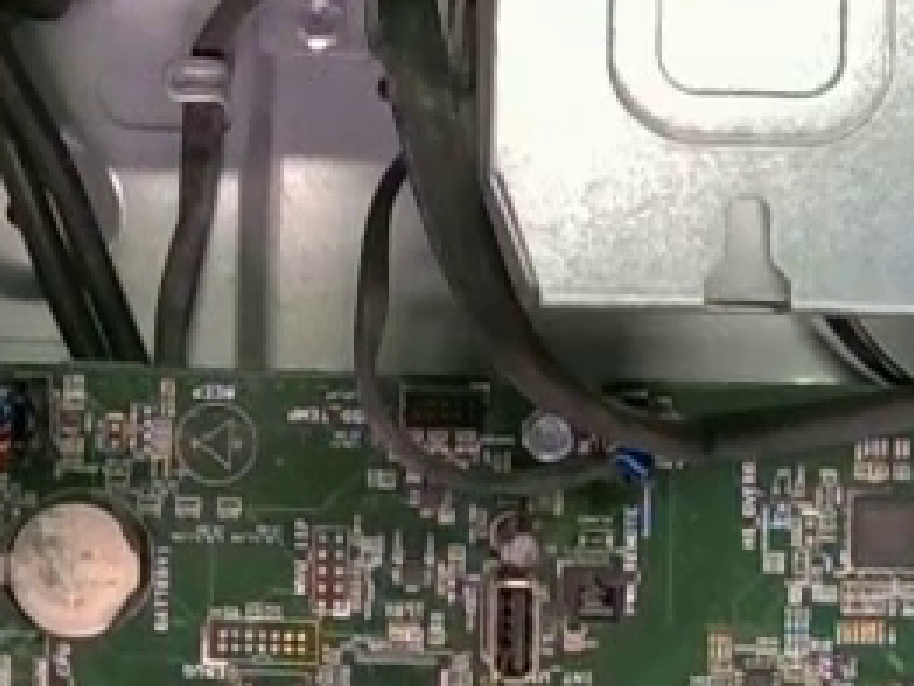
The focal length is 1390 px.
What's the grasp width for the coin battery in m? 0.020 m
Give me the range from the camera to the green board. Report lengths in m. 0.209 m
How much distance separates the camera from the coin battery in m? 0.206 m
